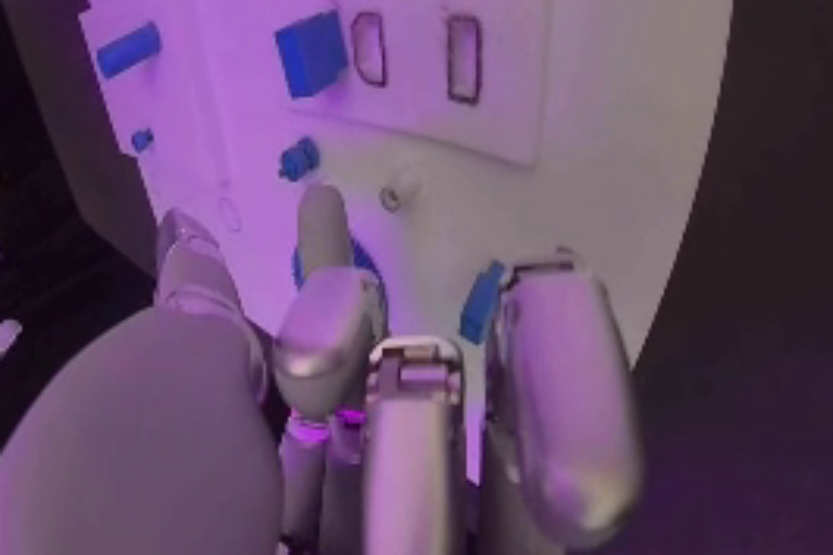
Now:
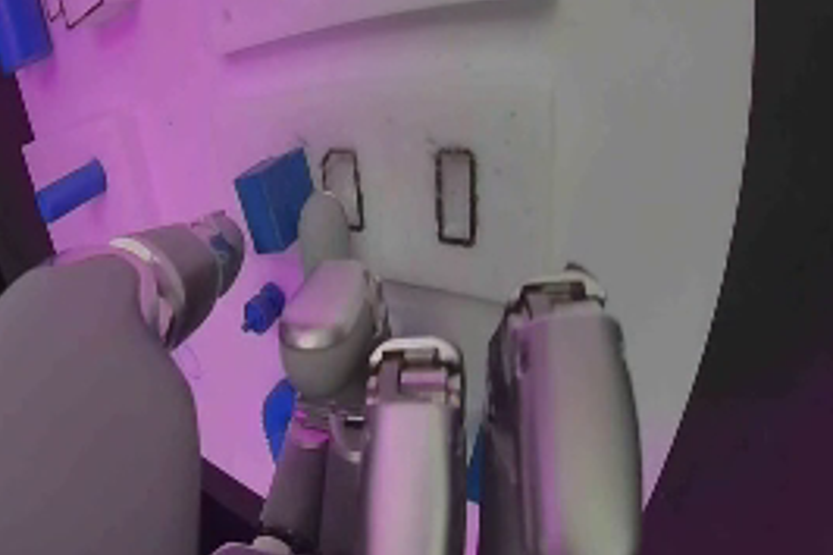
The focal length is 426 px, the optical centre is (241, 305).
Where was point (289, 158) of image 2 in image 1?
[324, 18]
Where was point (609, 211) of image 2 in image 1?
[599, 87]
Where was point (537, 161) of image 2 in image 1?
[534, 32]
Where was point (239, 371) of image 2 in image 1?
[274, 222]
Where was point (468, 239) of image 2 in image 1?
[473, 98]
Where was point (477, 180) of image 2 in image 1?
[482, 45]
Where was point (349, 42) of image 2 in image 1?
out of view
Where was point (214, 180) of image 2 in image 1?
[258, 36]
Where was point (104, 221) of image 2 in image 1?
[157, 80]
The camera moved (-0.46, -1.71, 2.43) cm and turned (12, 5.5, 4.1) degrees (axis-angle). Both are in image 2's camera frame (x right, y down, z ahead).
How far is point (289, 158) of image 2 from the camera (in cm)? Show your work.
In image 1: (324, 18)
Lens distortion: too large to triangulate
Depth by eye ≈ 13.4 cm
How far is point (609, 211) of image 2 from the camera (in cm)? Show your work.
In image 1: (599, 87)
Lens distortion: too large to triangulate
Depth by eye ≈ 8.5 cm
